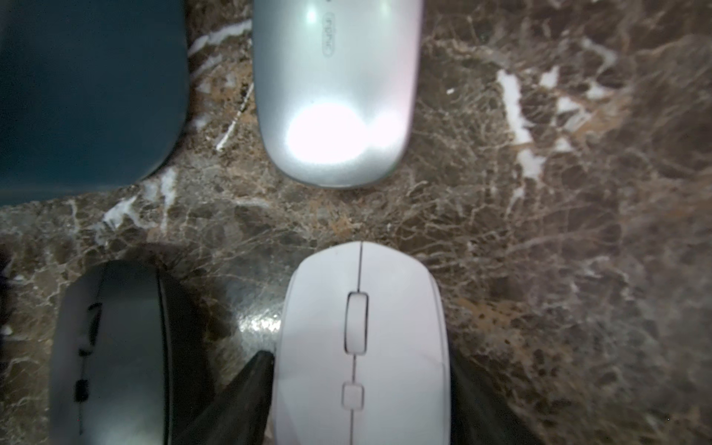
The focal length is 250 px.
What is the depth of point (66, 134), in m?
0.07
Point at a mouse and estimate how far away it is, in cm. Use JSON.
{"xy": [335, 51], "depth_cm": 7.8}
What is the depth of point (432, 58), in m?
0.10
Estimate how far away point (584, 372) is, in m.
0.09
